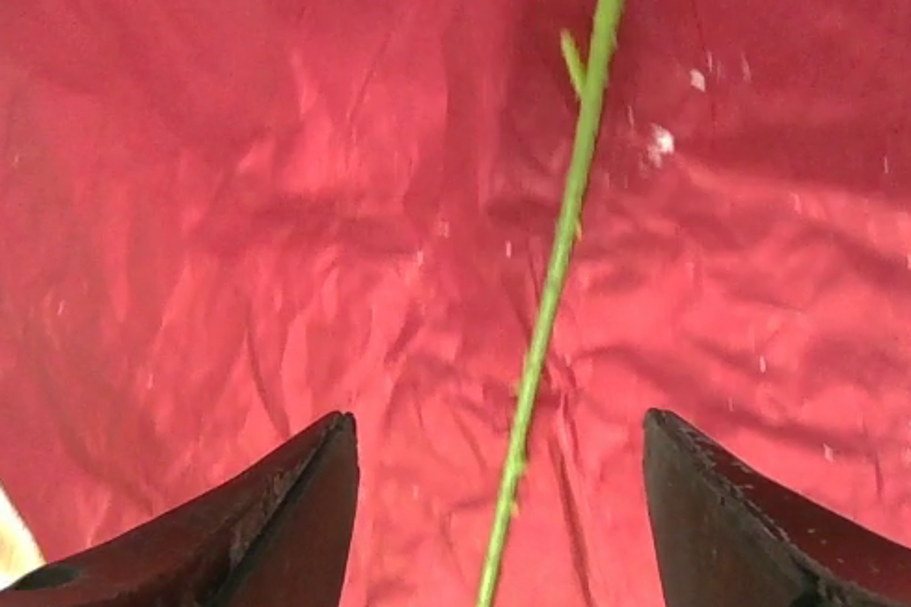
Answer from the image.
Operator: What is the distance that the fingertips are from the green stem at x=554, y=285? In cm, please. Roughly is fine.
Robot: approx. 8 centimetres
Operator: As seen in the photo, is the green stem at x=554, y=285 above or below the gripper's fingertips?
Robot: above
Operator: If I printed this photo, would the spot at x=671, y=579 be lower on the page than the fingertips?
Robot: yes
